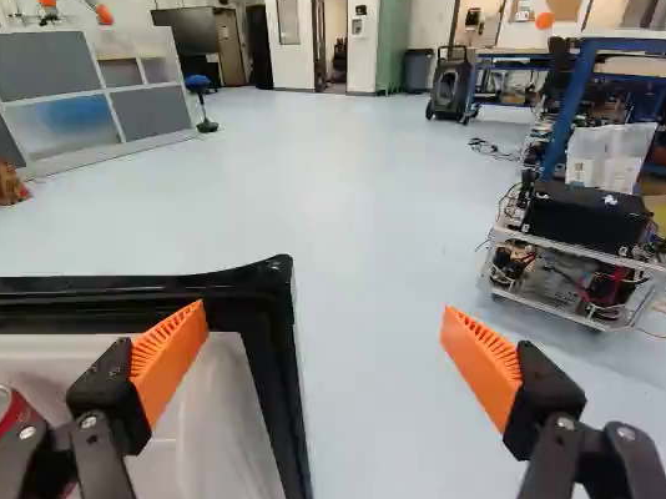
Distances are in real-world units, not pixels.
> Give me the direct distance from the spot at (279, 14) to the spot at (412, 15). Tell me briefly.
Around 305 cm.
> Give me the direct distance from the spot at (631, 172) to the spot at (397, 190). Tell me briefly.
Around 144 cm.
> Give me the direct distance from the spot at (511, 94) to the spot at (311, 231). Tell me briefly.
Around 380 cm.
